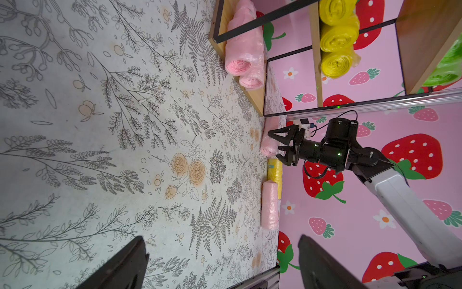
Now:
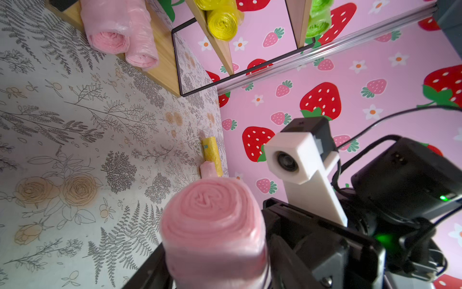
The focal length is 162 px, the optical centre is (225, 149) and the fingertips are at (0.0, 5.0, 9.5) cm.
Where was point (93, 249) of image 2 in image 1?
[193, 221]
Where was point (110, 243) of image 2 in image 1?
[201, 222]
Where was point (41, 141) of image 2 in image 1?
[188, 130]
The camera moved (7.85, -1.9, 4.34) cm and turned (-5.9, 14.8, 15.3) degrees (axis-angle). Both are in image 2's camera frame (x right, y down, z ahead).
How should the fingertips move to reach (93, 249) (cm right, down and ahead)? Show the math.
In image 1: (193, 221)
Lens distortion: small
With the camera's turn undone = (193, 221) rotated by (5.9, -14.8, -15.3) degrees = (169, 218)
Disparity in x = 169 − 93 = 76 px
Pixels from centre = 169 − 225 = -56 px
Depth = (focal length × move right − pixels from centre × move ahead) / disparity = (162 × 7.85 − (-56) × 4.34) / 76 = (1271.7 − (-243.04)) / 76 = 1514.74 / 76 = 19.9 cm
Right of the camera ≈ -16.3 cm
Down from the camera ≈ 11.5 cm
Offset = (right, down, depth) − fingertips = (-16.3, 11.5, 19.9) − (0.0, 5.0, 9.5) = (-16.3, 6.5, 10.4) cm
Would the fingertips close on that exact spot? no
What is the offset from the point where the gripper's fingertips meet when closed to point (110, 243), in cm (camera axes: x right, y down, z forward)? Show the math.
In image 1: (201, 222)
Lens distortion: small
With the camera's turn undone = (201, 222) rotated by (5.9, -14.8, -15.3) degrees = (177, 216)
Disparity in x = 177 − 110 = 67 px
Pixels from centre = 177 − 225 = -48 px
Depth = (focal length × move right − pixels from centre × move ahead) / disparity = (162 × 7.85 − (-48) × 4.34) / 67 = (1271.7 − (-208.32)) / 67 = 1480.02 / 67 = 22.1 cm
Right of the camera ≈ -15.7 cm
Down from the camera ≈ 12.0 cm
Offset = (right, down, depth) − fingertips = (-15.7, 12.0, 22.1) − (0.0, 5.0, 9.5) = (-15.7, 7.0, 12.6) cm
Would the fingertips close on that exact spot? no
